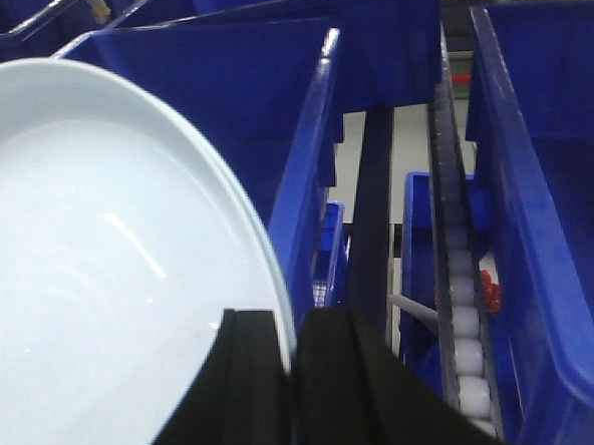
Q: Point to the plates, then give the depth in inches.
A: (99, 275), 6.0 inches
